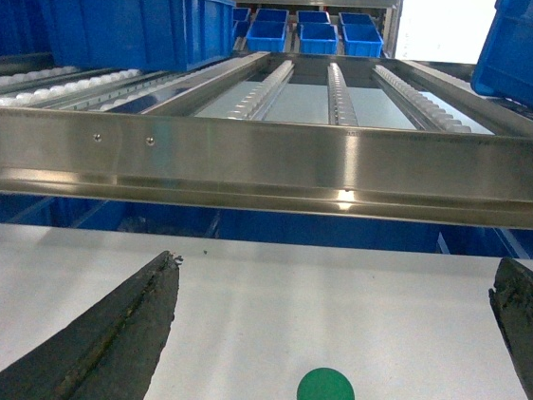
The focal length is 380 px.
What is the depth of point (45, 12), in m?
0.831
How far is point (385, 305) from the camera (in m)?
0.404
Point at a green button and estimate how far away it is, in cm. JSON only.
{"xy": [326, 386], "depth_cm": 24.7}
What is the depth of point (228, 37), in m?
1.156
